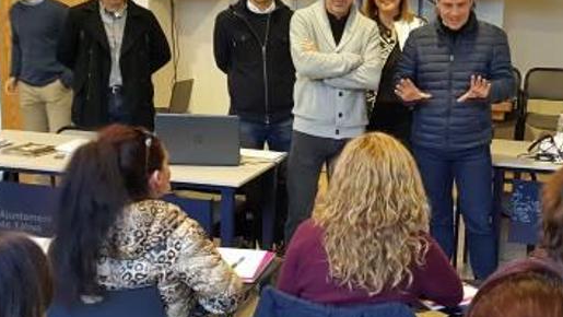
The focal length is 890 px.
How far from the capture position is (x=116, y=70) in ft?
15.4

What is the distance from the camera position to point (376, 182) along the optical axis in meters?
2.21

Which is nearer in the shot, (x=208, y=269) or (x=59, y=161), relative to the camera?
(x=208, y=269)

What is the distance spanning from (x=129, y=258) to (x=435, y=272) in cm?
78

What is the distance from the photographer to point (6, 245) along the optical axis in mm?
1230

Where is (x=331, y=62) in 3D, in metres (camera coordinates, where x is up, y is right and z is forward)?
(0.41, 0.22, 3.84)

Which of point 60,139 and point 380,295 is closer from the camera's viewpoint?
point 380,295

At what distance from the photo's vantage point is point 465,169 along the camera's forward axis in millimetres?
3940

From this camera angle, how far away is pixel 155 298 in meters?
2.18

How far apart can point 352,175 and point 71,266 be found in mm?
728

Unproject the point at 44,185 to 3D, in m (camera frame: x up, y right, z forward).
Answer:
(-0.13, -1.11, 4.18)

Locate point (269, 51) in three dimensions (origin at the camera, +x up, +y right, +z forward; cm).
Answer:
(52, -6, 433)

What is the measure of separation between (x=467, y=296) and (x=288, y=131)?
2.01 meters

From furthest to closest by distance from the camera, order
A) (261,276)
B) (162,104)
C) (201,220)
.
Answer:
(162,104)
(201,220)
(261,276)

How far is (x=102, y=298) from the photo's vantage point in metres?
2.20

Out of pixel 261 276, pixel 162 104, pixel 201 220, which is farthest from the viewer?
pixel 162 104

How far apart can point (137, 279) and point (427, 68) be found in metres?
2.03

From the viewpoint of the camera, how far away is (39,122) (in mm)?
5528

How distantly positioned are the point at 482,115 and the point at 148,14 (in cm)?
187

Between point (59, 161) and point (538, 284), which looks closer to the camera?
point (538, 284)

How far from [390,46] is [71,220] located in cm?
231

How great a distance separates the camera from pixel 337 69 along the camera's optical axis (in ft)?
12.6

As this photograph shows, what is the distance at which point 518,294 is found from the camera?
3.74ft
